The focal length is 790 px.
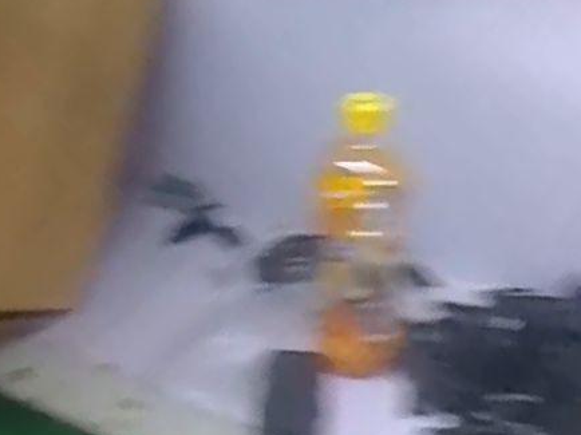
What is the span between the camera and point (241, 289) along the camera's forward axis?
67.5cm

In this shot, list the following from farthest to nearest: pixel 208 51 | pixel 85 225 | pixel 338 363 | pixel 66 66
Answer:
pixel 85 225
pixel 208 51
pixel 66 66
pixel 338 363

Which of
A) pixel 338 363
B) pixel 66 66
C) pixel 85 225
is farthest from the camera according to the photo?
pixel 85 225

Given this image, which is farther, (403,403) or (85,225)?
(85,225)

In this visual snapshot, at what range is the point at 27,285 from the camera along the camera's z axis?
975 mm

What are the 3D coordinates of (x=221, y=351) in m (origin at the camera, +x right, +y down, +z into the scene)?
(-0.053, 0.103, 0.603)

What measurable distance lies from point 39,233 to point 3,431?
389mm

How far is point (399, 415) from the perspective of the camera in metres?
0.562

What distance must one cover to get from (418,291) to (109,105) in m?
0.360

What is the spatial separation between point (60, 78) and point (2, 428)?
30.4 cm

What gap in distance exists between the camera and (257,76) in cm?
84.0

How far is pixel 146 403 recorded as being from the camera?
592 mm

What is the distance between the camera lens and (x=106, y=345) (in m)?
0.648

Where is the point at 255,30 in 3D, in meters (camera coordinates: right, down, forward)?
(-0.035, -0.185, 0.793)

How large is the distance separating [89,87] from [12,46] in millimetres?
165

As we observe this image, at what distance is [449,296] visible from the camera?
69.9cm

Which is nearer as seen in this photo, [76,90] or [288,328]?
[288,328]

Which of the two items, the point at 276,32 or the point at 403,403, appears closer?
the point at 403,403

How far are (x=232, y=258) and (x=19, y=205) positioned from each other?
0.855ft

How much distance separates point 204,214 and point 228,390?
28.7 cm

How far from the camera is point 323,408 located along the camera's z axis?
1.871 feet

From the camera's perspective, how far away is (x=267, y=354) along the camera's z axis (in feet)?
1.968

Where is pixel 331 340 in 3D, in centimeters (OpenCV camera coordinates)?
(3.1, 9.5, 60.2)
